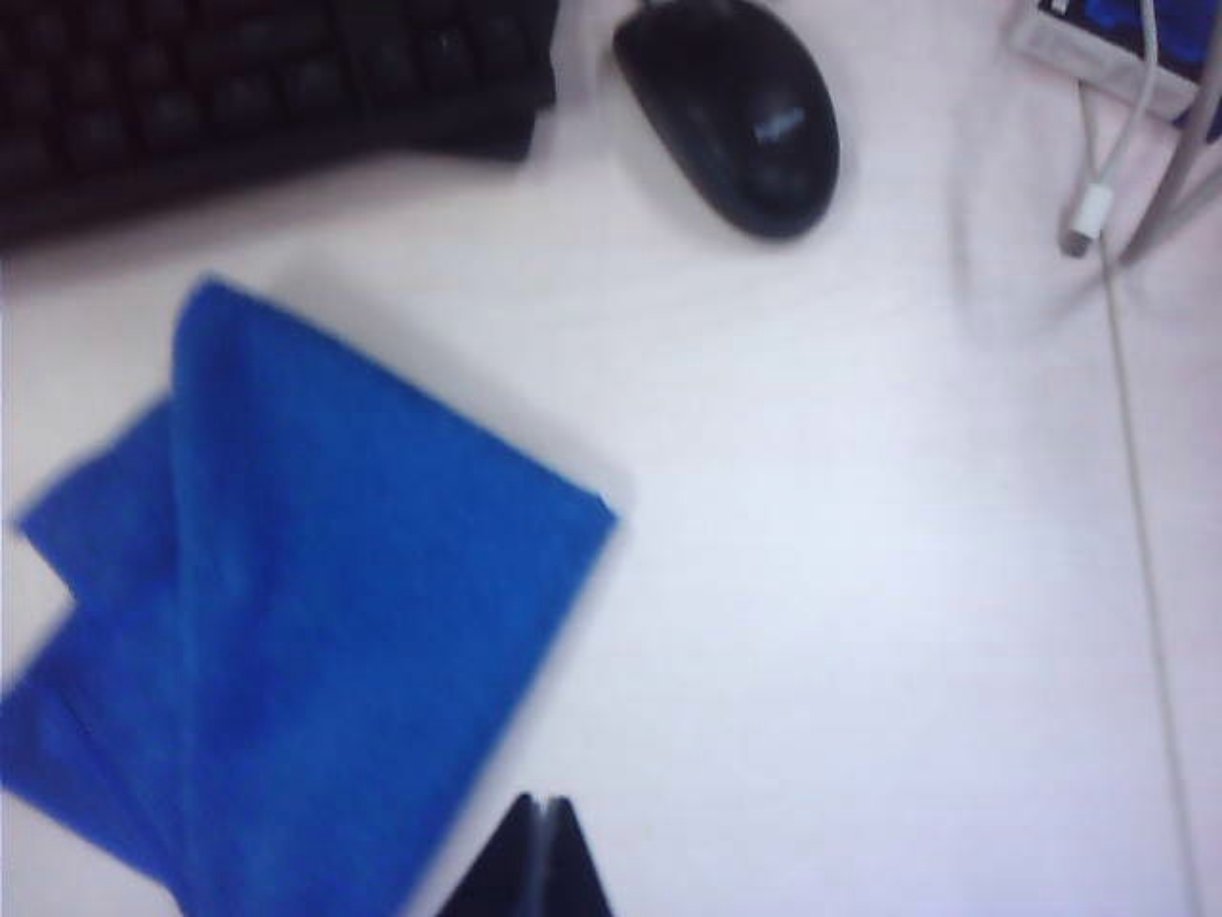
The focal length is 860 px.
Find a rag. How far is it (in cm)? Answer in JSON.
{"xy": [287, 610], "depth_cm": 27.3}
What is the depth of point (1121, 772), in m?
0.30
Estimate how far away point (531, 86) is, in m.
0.31
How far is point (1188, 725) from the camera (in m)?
0.30
